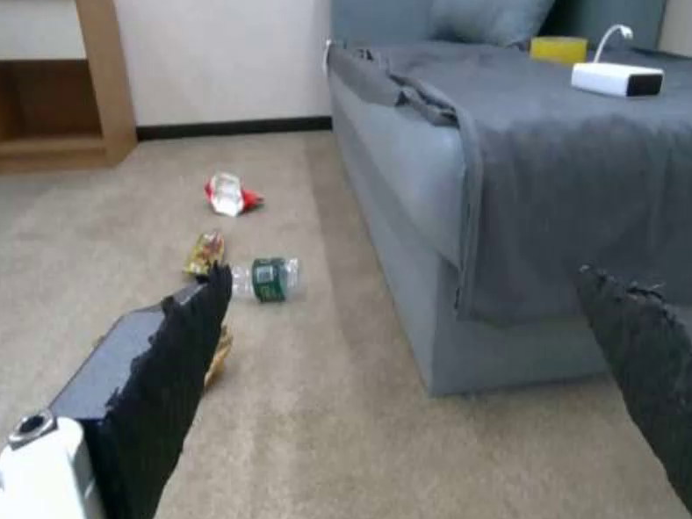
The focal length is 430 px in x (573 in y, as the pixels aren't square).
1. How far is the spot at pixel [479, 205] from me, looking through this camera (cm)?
45.4 centimeters
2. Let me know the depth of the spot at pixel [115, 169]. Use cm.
155.7 centimeters
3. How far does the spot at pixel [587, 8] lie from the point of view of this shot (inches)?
44.5 inches
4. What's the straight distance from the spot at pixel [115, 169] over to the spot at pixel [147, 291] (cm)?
82.5 centimeters
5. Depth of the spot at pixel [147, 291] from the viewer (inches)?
35.2 inches
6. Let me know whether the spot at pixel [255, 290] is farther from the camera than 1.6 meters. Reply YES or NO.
NO
